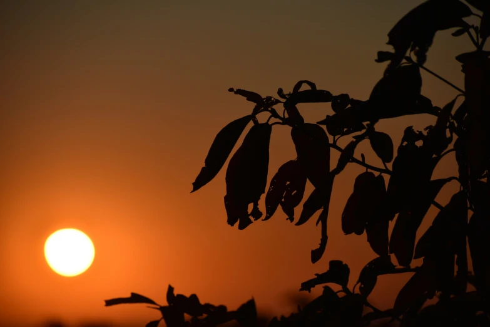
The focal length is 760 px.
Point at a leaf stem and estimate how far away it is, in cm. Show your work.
Position in the image: (434, 74)
Edge pixels: (405, 57), (464, 92)
Apparent size = sqrt((464 - 405)^2 + (92 - 57)^2) = 69 px
Real size: about 7.1 cm
Depth = focal length * real size / apparent size = 760 * 7.1 / 69 = 78.2 cm
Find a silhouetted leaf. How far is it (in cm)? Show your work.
Position in the image: (247, 175)
Edge pixels: (233, 225), (262, 123)
Apparent size = sqrt((262 - 233)^2 + (225 - 123)^2) = 106 px
Real size: about 11.7 cm
Depth = focal length * real size / apparent size = 760 * 11.7 / 106 = 83.9 cm
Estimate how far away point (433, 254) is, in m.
0.82
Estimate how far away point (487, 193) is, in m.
0.81
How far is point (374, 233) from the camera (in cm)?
92.5
